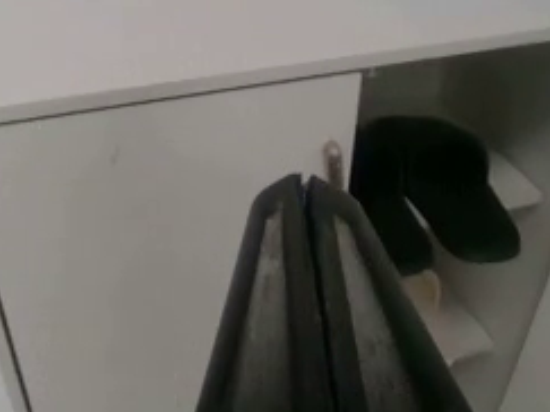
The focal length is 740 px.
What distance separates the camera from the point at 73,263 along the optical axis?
46.2cm

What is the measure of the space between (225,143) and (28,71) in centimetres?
12.3

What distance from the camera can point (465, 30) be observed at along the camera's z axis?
19.30 inches

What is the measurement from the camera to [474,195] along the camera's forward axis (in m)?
0.698

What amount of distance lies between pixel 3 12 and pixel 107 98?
13.6cm

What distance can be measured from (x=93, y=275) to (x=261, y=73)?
16.9 centimetres

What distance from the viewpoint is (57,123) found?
1.322 ft

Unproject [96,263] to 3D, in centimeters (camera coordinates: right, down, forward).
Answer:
(-11.5, 3.7, 46.9)

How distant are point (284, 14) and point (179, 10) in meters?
0.070

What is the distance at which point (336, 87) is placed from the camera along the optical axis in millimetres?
470

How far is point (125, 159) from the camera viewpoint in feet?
1.428

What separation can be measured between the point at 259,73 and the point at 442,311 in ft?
1.777

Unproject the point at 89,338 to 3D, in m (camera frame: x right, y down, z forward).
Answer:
(-0.129, 0.092, 0.504)

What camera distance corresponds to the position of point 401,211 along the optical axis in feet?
2.237

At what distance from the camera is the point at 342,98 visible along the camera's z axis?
476mm

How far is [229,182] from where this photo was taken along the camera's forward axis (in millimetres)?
477

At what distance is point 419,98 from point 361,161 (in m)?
0.200

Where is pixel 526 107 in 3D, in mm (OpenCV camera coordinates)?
(244, -96, 733)
